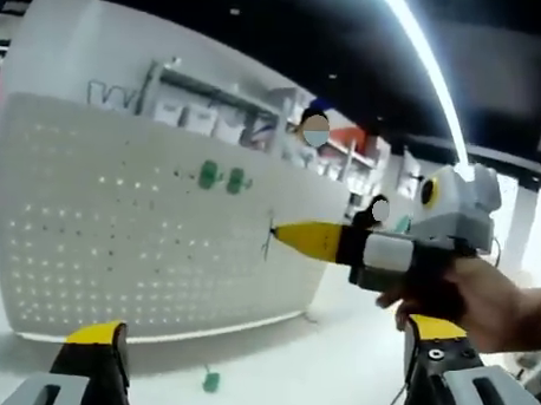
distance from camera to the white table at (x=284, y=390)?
35 cm

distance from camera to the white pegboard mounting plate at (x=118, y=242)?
31 cm

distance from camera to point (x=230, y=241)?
43 cm

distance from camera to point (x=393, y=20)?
178 cm

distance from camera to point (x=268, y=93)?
323 cm

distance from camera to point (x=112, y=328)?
8 cm

